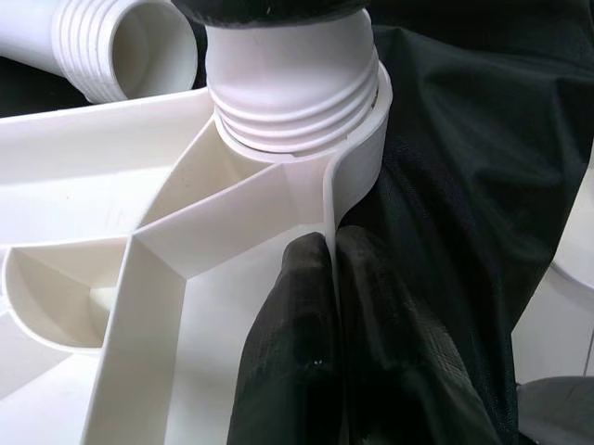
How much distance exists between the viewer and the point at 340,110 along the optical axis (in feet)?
0.292

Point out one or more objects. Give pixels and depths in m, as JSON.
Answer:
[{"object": "corner socket", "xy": [370, 120], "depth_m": 0.103}]

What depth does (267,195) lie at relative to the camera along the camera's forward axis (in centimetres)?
11.2

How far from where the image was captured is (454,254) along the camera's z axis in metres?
0.112

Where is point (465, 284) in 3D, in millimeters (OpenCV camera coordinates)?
(48, 18, 110)

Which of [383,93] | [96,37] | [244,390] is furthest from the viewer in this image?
[96,37]

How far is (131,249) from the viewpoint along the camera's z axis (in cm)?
10.9

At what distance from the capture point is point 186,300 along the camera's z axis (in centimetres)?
12.7

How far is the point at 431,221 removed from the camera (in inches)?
4.42

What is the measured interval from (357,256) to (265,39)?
0.046 m

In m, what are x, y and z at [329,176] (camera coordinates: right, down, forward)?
(0.009, -0.014, 0.116)

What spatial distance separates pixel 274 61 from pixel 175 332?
0.089 meters

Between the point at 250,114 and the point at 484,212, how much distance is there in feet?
0.256

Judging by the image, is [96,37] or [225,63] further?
[96,37]

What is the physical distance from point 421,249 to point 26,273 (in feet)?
0.415

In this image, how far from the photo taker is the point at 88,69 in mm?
148

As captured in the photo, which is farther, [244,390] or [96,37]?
[96,37]

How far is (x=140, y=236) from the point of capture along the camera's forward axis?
0.364 feet
